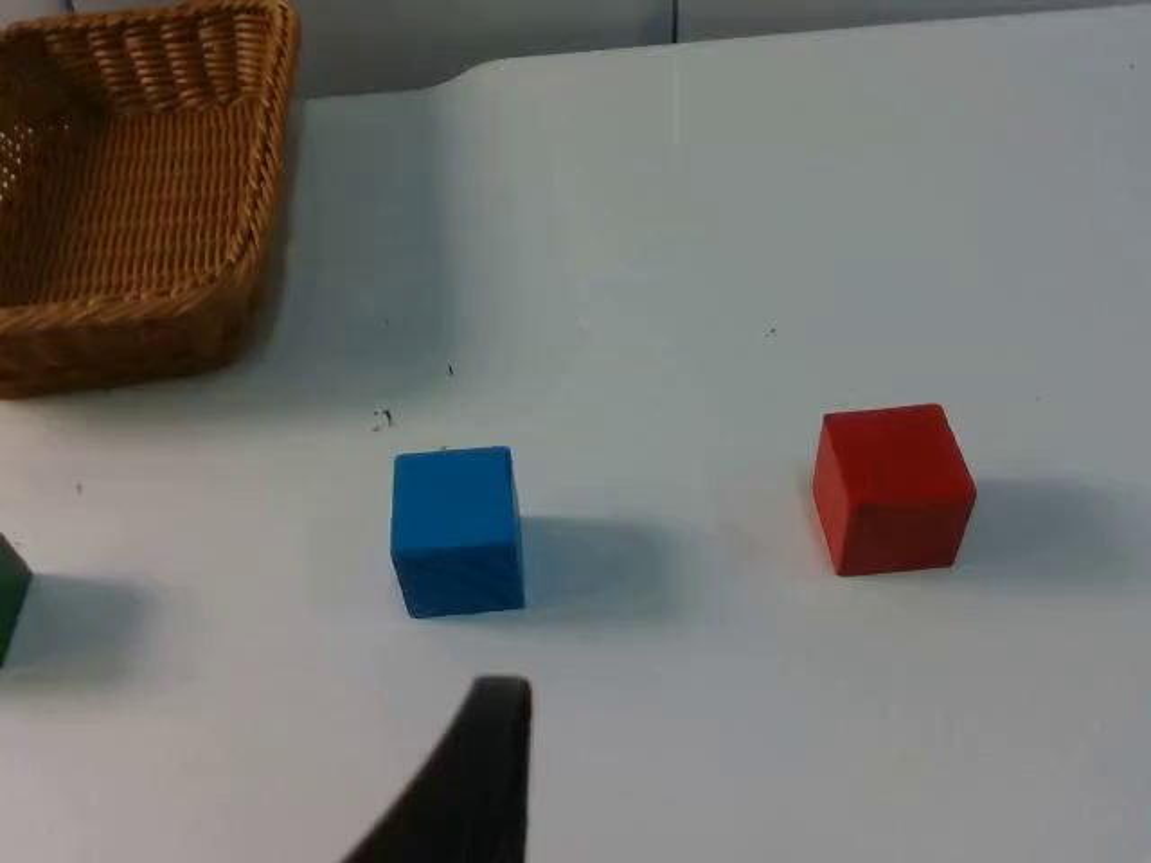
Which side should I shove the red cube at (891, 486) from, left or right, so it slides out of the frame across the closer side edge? Left
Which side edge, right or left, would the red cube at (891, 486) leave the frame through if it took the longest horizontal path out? Left
